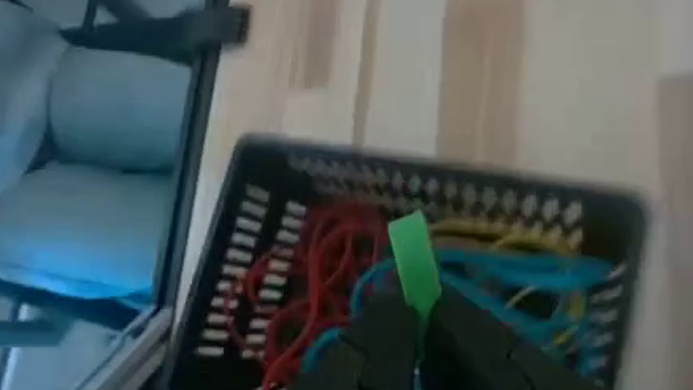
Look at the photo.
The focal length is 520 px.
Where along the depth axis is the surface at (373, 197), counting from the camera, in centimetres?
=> 22.1 centimetres from the camera.
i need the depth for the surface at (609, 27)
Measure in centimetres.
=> I'd say 21.3 centimetres.
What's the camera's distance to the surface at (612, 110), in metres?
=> 0.204 metres from the camera.
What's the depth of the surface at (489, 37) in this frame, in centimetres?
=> Depth: 23.8 centimetres.
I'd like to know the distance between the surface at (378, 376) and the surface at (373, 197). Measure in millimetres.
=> That's roughly 160 millimetres.
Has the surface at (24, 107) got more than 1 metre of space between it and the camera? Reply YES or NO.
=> NO
